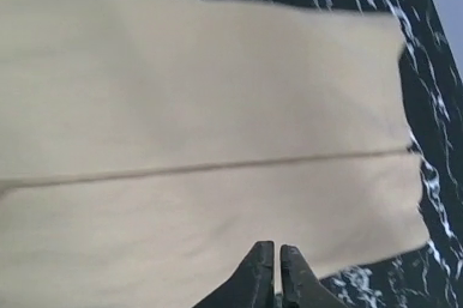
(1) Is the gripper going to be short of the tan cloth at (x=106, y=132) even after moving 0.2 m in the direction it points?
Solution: no
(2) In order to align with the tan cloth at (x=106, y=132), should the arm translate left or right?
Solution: left
